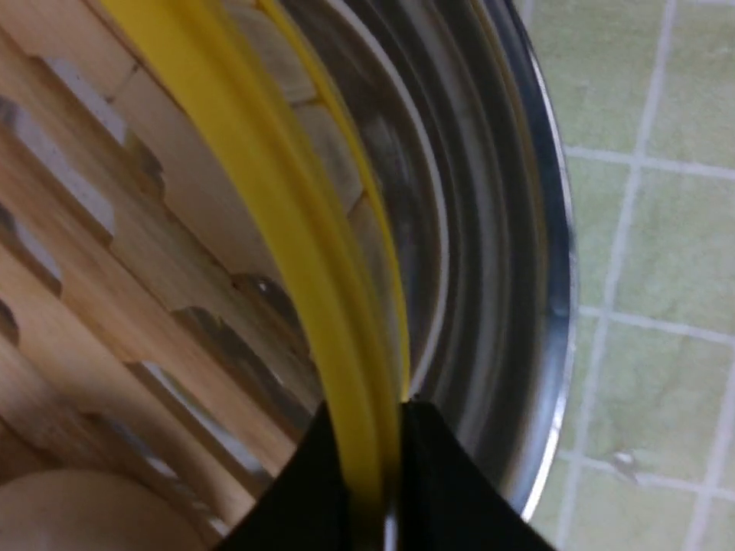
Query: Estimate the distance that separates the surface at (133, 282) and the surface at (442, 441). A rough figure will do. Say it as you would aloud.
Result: Six centimetres.
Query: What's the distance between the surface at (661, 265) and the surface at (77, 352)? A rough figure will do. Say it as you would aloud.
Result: Seventeen centimetres.
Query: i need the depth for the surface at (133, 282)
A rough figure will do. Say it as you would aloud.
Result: Eleven centimetres.
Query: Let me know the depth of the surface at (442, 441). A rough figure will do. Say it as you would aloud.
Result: Ten centimetres.
